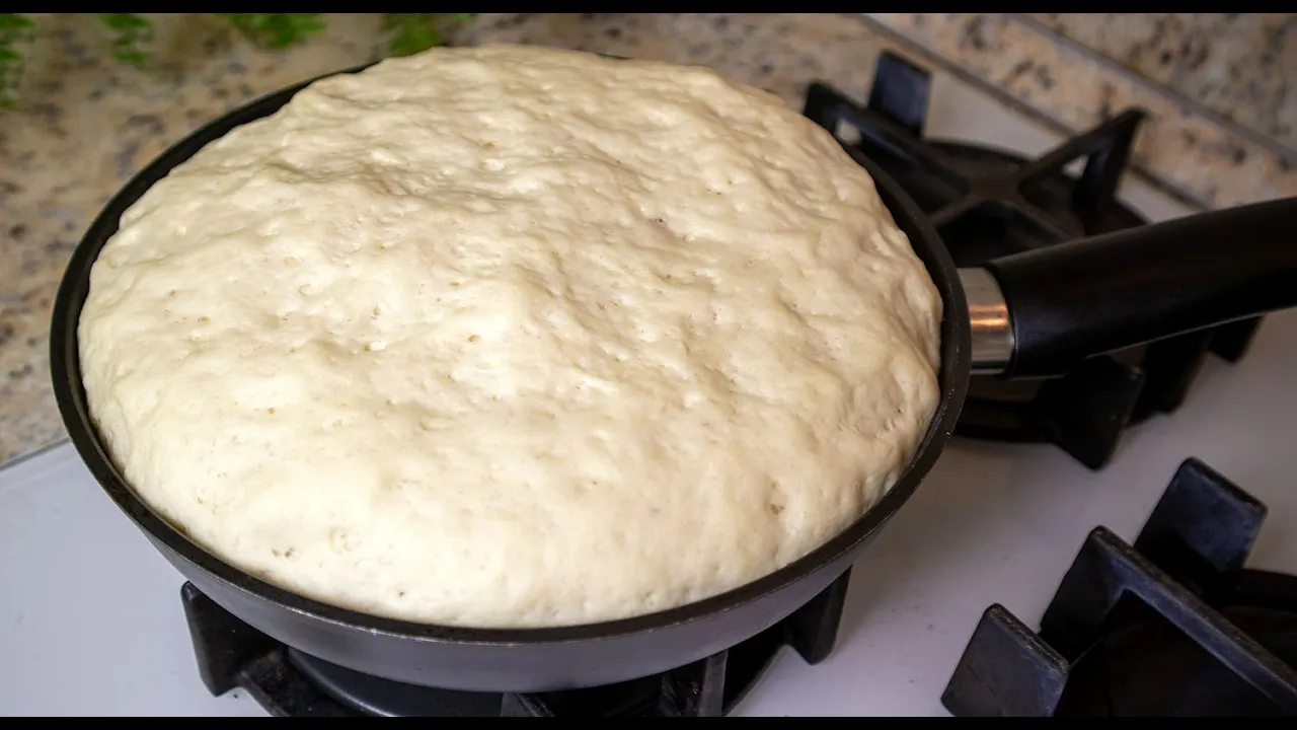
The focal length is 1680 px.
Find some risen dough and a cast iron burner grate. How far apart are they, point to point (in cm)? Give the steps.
Risen dough: at (515, 338), depth ≈ 46.3 cm
Cast iron burner grate: at (378, 696), depth ≈ 50.7 cm
Difference across the image ≈ 11.6 cm
Depth difference = 50.7 − 46.3 = 4.4 cm
Straight-line distance = √(difference across the image² + depth difference²) = √(11.6² + 4.4²) = 12.4 cm
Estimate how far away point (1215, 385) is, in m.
0.653
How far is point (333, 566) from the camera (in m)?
0.432
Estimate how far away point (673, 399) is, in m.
0.460
